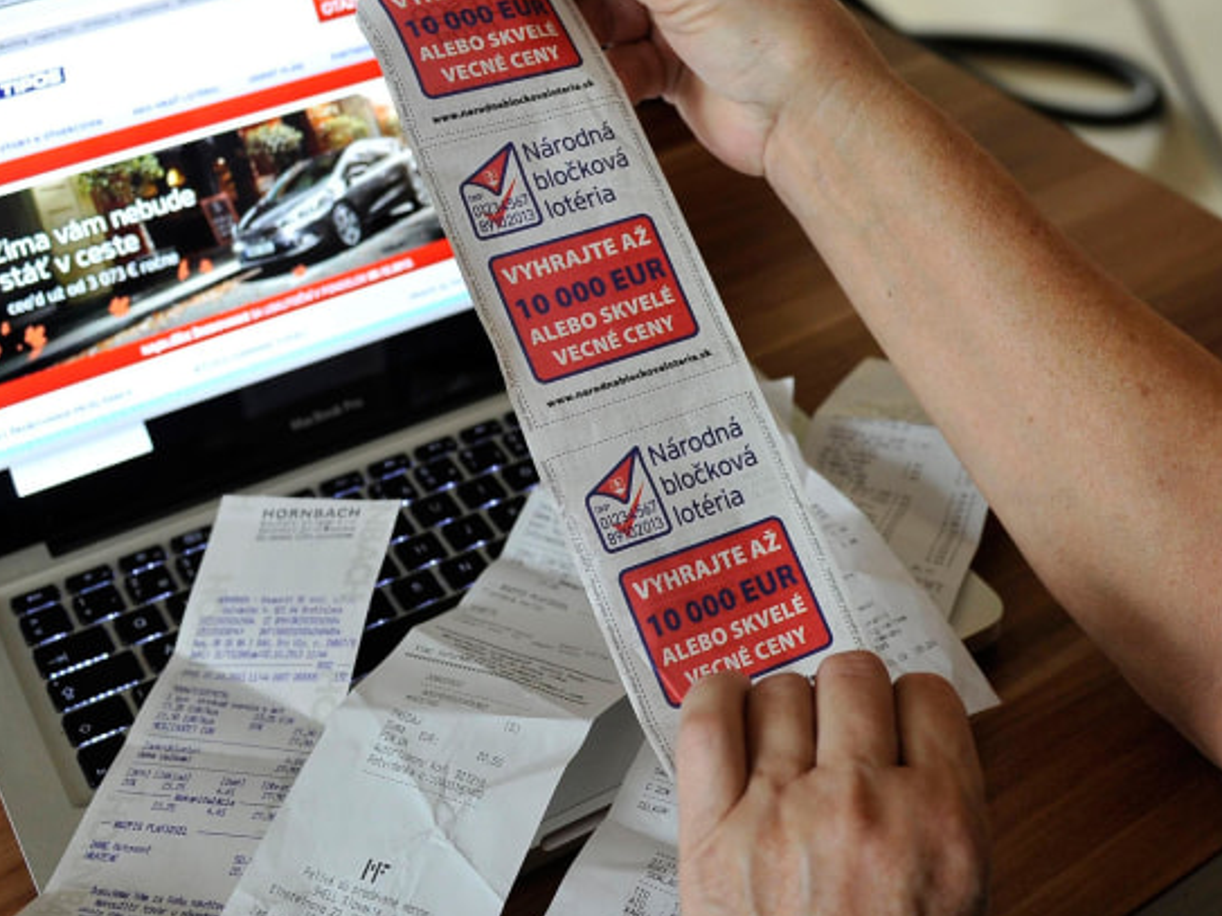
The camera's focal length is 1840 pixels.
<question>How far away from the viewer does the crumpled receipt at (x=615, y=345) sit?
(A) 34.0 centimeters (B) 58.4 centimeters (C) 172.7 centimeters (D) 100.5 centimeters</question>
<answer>(B) 58.4 centimeters</answer>
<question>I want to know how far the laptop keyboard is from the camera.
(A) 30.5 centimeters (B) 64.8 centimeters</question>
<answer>(B) 64.8 centimeters</answer>
